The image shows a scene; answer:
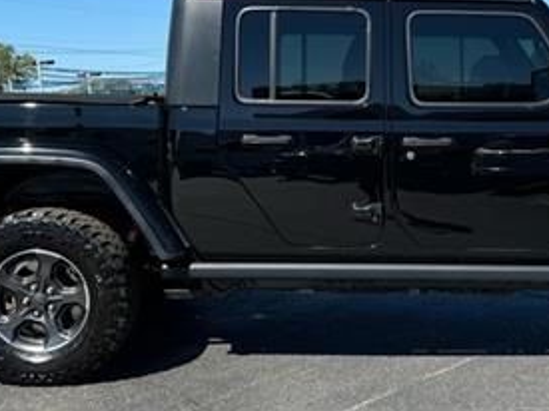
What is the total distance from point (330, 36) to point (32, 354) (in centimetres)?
220

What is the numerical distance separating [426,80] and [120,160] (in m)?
1.60

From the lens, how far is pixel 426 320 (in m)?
5.32

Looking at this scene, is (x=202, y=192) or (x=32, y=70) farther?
(x=32, y=70)

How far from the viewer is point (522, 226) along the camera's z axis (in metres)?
4.20

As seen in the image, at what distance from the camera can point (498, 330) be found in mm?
5007

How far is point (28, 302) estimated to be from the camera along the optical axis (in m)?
4.47

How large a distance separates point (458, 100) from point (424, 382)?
1.42 metres

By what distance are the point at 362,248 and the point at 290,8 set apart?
129cm

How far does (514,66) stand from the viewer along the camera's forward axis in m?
4.21

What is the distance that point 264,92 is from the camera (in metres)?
4.34

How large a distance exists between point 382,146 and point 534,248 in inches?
36.7

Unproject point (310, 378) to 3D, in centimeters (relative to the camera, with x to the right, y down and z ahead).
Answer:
(19, 87, 435)

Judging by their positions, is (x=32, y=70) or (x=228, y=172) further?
(x=32, y=70)

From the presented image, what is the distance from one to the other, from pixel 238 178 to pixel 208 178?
153mm

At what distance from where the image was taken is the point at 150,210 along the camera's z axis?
14.2 ft

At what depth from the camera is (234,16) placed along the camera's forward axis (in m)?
4.37

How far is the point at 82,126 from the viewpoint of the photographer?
4.36m

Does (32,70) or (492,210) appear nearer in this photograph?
(492,210)

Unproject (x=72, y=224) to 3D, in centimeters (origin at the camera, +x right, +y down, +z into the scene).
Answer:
(-100, 9, 438)

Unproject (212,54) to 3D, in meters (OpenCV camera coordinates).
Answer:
(-0.31, -0.78, 4.36)
